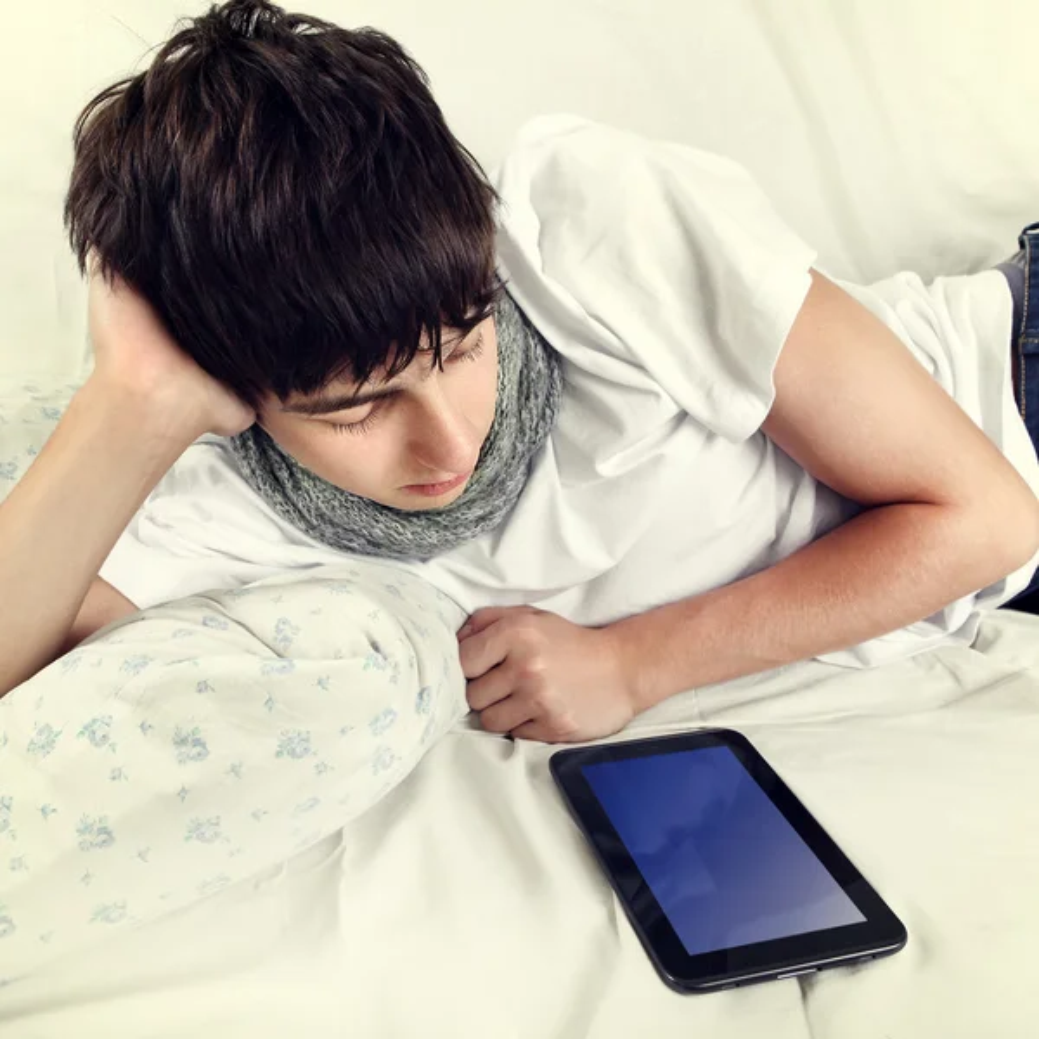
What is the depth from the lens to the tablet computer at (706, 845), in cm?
52.0
